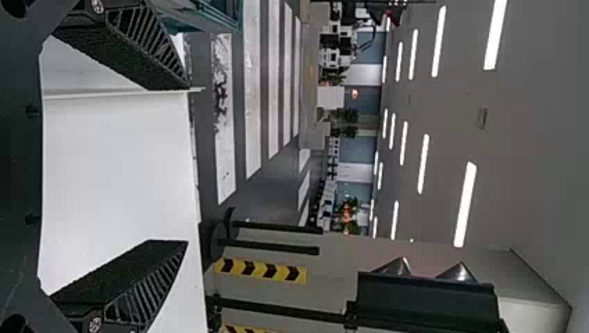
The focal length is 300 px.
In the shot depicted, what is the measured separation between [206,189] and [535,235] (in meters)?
2.773

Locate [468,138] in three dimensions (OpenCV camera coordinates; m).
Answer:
(2.349, -0.366, 4.042)

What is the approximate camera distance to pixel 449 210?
4579 mm

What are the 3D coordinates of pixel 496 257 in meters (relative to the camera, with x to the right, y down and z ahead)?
(1.844, 0.846, 2.727)

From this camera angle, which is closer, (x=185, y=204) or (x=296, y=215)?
(x=185, y=204)

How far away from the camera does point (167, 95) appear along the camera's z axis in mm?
514

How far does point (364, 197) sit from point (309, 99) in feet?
24.895

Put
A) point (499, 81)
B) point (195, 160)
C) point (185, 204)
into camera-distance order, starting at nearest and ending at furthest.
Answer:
point (185, 204) → point (195, 160) → point (499, 81)

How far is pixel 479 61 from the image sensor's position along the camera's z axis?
3860 mm

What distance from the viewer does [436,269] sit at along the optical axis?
2.546 metres

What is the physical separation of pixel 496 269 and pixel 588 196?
2.911 feet

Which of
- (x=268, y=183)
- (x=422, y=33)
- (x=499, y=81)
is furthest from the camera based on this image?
(x=422, y=33)

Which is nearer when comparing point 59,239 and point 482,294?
point 59,239

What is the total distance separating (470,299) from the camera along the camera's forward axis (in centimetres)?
156.0

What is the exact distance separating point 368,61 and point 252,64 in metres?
10.387

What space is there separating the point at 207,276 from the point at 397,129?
8.196 m

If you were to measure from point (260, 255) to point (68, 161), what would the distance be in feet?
8.315

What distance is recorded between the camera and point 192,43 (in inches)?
78.30

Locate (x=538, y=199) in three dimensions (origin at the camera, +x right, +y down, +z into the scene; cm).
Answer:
(206.8, 29.0, 253.3)

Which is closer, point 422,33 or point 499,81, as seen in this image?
point 499,81

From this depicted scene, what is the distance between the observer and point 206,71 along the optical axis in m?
2.211

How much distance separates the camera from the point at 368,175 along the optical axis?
1323.2 centimetres

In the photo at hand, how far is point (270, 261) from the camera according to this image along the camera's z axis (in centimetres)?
267.1
